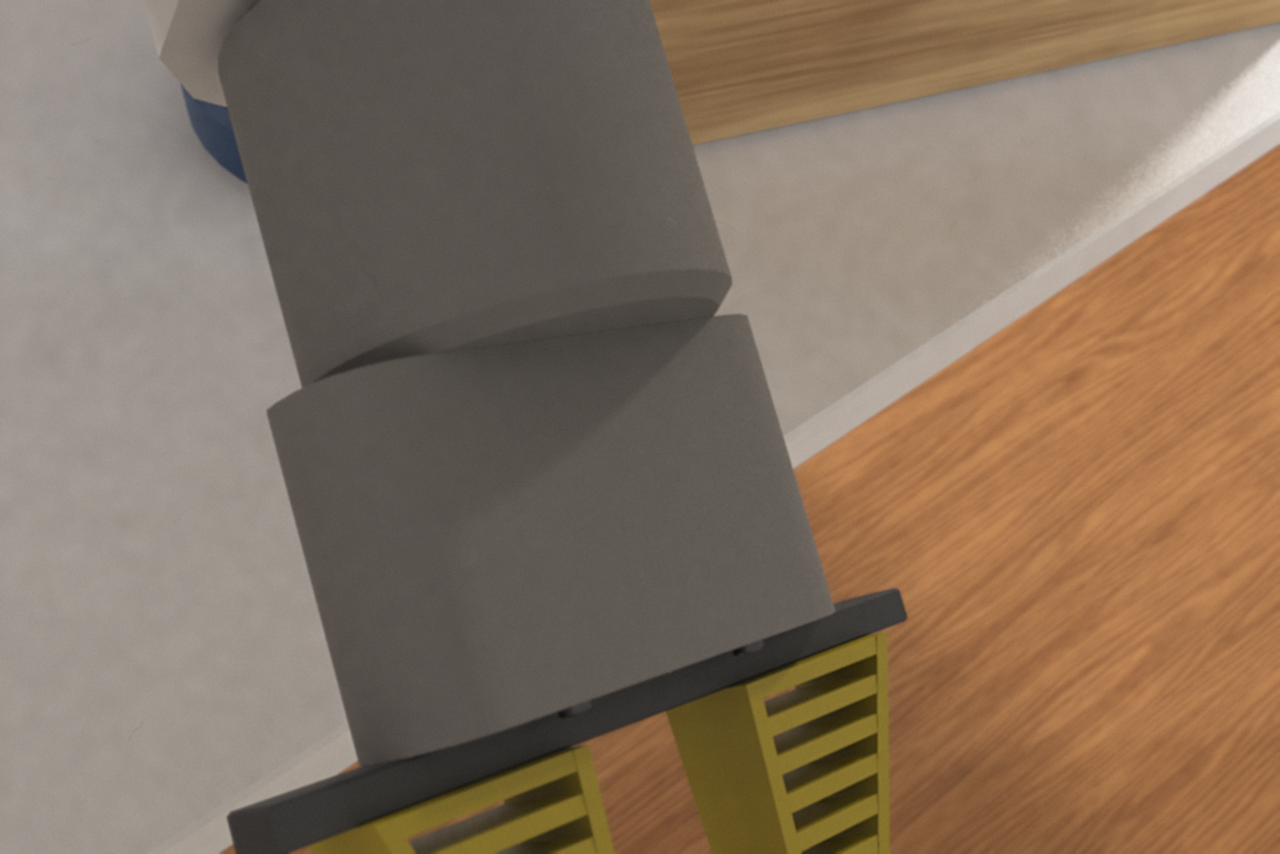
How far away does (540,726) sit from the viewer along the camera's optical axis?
20.1cm

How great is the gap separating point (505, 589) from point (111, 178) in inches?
17.63

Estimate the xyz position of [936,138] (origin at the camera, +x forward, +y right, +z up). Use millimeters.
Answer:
(626, 125, 121)

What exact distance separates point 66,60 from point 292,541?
253mm

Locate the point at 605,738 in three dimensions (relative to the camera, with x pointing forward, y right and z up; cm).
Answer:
(122.3, -2.8, -25.6)

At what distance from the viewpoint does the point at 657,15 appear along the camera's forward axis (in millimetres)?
545

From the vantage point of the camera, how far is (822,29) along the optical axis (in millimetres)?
580

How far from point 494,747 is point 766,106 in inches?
17.73

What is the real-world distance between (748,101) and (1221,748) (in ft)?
2.924

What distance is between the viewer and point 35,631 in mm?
474

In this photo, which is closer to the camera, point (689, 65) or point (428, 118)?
point (428, 118)

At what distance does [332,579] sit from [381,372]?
28mm

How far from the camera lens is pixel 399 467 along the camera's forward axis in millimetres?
190

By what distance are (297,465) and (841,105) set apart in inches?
18.34

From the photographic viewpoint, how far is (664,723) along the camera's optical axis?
4.050 feet

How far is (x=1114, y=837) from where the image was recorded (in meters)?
1.207

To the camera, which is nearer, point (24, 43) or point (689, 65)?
point (689, 65)

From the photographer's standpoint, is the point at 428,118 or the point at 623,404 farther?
the point at 623,404

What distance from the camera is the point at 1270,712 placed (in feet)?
4.196

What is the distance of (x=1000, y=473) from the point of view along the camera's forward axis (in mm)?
1396

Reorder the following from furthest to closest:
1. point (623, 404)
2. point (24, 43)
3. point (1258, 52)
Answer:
point (1258, 52), point (24, 43), point (623, 404)

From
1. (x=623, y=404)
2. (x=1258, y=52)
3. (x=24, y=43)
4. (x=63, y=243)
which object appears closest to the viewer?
(x=623, y=404)

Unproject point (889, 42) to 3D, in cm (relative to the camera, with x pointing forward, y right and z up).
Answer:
(60.0, 10.0, 15.5)
